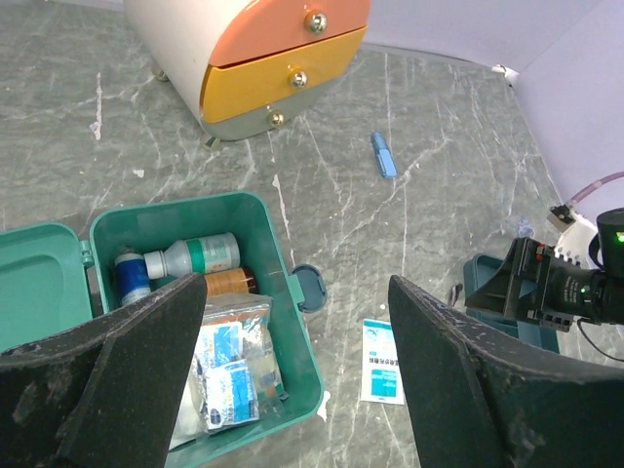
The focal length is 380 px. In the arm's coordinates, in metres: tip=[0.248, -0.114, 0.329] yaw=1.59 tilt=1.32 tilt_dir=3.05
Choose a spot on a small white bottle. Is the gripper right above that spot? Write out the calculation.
Small white bottle: at (211, 253)
Going straight down, the gripper lands at: (218, 356)
Error right in the picture ≈ -0.015 m
Error up in the picture ≈ 0.112 m
Picture right, in the arm's axes = (cos(yaw), sin(yaw)) = (cos(1.59), sin(1.59)) = (-0.019, 1.000)
Picture up, in the arm's axes = (-sin(yaw), cos(yaw)) = (-1.000, -0.019)
Move = error right × picture right + error up × picture up = -0.015 × (-0.019, 1.000) + 0.112 × (-1.000, -0.019) = (-0.112, -0.017) m
New position = tip + move = (0.248, -0.114) + (-0.112, -0.017) = (0.136, -0.131) m
Length of the move = √((-0.112)² + (-0.017)²) = 0.113 m
Lined up (within 0.02 m)? 0.113 ≥ 0.02, so no
